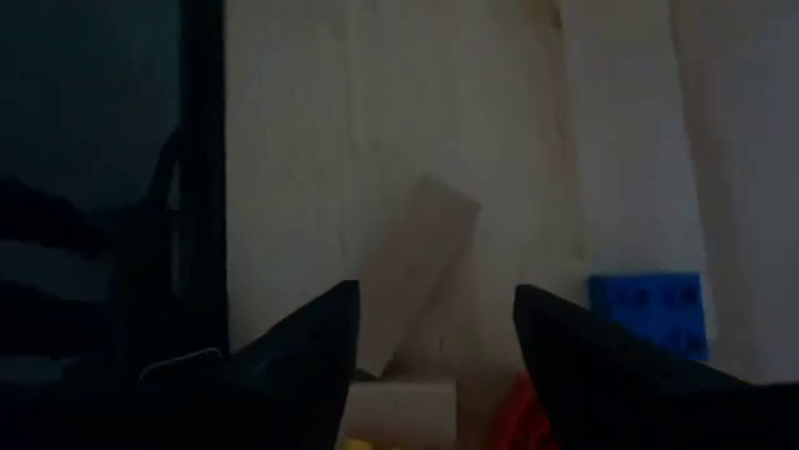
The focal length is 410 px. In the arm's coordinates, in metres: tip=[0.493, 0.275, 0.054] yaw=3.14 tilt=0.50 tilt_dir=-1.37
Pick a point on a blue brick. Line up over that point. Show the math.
Blue brick: pixel (647, 310)
Going straight down, the gripper lands at: (444, 290)
Offset right in the picture: about 0.069 m
Offset up in the picture: about -0.006 m
Picture right, in the arm's axes = (cos(yaw), sin(yaw)) = (cos(3.14), sin(3.14)) = (-1.000, 0.002)
Picture up, in the arm's axes = (-sin(yaw), cos(yaw)) = (-0.002, -1.000)
Move = offset right * picture right + offset up * picture up = 0.069 * (-1.000, 0.002) + (-0.006) * (-0.002, -1.000) = (-0.069, 0.006) m
New position = tip + move = (0.493, 0.275) + (-0.069, 0.006) = (0.424, 0.281) m
Length of the move = sqrt((-0.069)^2 + 0.006^2) = 0.069 m
Already lined up (within 0.02 m)? 0.069 >= 0.02, so no
